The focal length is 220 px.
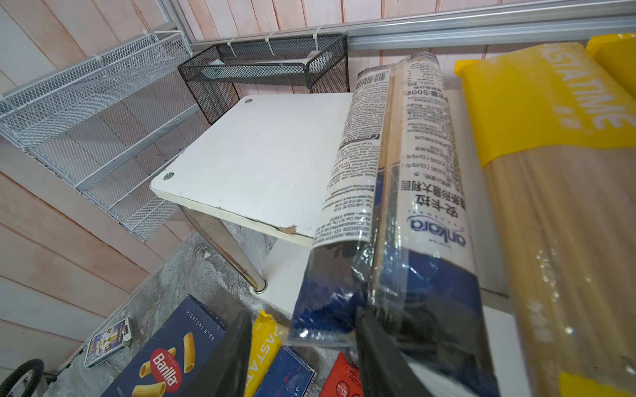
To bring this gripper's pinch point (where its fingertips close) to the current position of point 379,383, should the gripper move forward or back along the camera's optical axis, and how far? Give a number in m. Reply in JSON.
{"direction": "back", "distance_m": 0.026}

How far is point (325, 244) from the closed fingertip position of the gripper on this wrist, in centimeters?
3.7

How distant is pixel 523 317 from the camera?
0.085m

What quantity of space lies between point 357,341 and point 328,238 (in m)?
0.046

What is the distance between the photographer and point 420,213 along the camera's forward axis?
0.354 ft

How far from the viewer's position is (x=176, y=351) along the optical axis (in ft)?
1.313

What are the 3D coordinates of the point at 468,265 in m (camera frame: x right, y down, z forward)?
(0.072, 0.029, 0.095)

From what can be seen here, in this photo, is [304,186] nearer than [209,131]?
Yes

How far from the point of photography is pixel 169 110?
0.600 m

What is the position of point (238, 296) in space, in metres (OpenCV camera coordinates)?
(-0.148, 0.221, 0.512)

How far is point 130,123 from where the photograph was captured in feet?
1.783

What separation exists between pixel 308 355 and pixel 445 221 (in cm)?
40.4

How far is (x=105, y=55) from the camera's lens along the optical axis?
0.456 metres

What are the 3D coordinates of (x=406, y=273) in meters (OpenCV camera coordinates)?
(0.044, 0.031, 0.094)

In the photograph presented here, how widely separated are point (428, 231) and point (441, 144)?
66 millimetres

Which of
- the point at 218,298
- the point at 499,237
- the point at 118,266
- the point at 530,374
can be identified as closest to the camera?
the point at 530,374

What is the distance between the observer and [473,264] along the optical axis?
0.098 metres

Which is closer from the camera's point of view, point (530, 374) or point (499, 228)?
point (530, 374)

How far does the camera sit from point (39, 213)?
463 mm

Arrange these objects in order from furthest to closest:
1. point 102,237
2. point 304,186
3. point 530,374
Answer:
point 102,237
point 304,186
point 530,374

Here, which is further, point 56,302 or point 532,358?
point 56,302

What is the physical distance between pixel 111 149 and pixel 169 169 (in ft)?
1.326

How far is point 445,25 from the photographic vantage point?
0.901ft

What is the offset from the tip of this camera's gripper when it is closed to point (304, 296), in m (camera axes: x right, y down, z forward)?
(0.002, -0.005, 0.011)

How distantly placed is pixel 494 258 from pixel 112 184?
700 mm

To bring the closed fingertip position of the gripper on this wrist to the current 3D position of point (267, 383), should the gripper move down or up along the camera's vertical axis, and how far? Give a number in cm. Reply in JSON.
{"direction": "down", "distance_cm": 24.0}

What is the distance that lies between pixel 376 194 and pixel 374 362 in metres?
0.076
